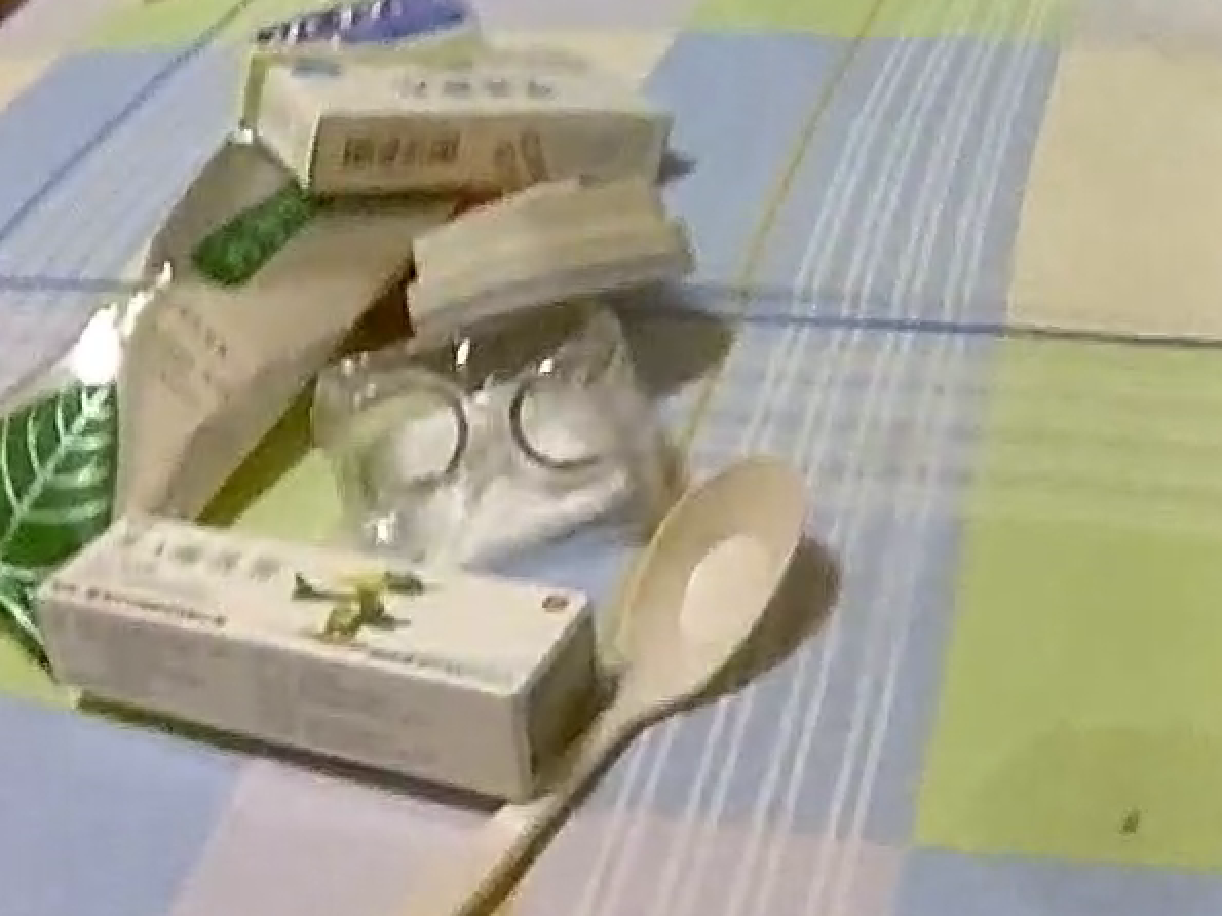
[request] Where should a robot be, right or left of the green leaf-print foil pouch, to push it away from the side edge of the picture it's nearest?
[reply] left
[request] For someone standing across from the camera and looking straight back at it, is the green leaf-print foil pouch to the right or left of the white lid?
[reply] right
